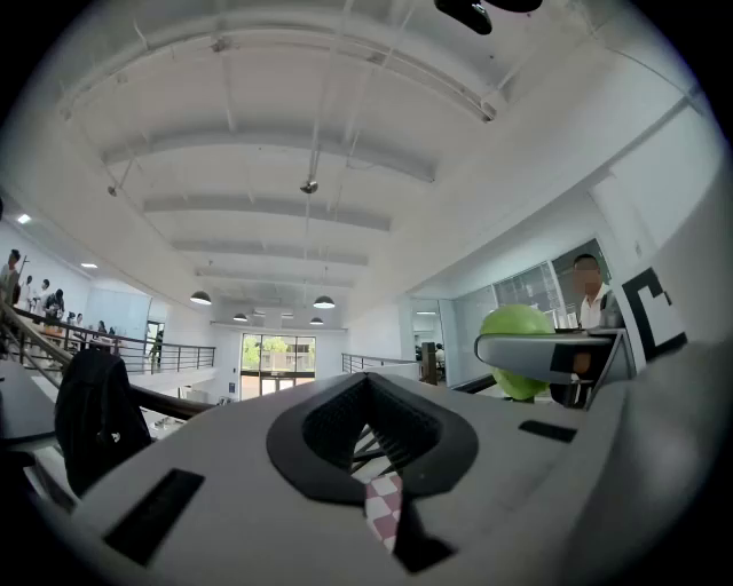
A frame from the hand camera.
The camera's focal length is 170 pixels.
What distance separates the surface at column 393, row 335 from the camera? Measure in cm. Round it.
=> In camera coordinates, the surface at column 393, row 335 has a depth of 450 cm.
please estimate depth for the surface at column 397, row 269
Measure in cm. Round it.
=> Measured from the camera, the surface at column 397, row 269 is 383 cm away.
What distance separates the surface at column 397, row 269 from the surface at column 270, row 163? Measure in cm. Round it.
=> A string stretched from the surface at column 397, row 269 to the surface at column 270, row 163 would measure 331 cm.
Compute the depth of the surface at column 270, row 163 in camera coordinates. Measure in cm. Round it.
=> The surface at column 270, row 163 has a depth from the camera of 241 cm.
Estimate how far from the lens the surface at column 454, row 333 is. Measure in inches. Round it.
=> From where the picture was taken, the surface at column 454, row 333 is about 186 in away.
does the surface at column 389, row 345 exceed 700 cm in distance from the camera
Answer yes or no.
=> no
